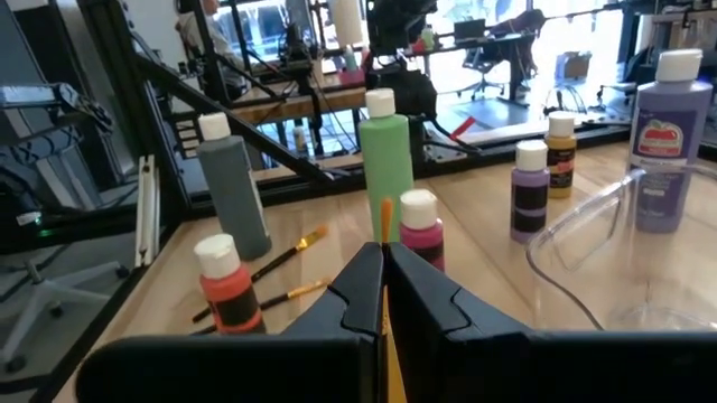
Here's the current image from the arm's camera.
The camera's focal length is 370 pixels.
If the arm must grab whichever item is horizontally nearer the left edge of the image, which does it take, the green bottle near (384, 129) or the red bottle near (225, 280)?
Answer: the red bottle
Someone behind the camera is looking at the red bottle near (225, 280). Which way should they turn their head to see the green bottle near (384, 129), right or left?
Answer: right
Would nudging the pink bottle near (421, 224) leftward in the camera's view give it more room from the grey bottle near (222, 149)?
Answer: no
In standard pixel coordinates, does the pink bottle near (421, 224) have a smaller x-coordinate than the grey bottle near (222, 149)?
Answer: no
